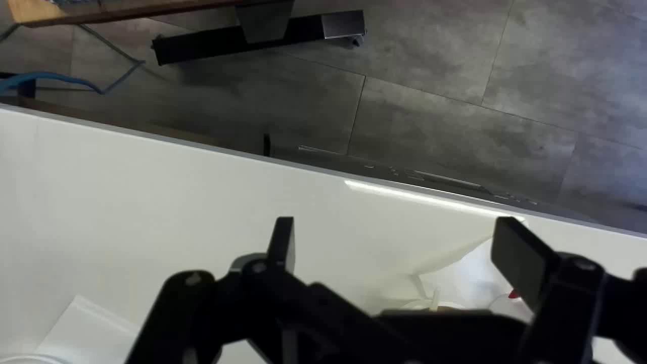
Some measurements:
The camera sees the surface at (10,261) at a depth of 43.2 cm.
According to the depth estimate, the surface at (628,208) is 155.4 cm from the camera.
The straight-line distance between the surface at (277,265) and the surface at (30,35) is 141.8 cm.
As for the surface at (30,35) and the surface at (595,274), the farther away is the surface at (30,35).
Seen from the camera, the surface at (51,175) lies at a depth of 41.6 cm.
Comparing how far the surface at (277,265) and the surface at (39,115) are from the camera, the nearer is the surface at (277,265).
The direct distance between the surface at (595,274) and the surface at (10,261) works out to 55.4 cm.
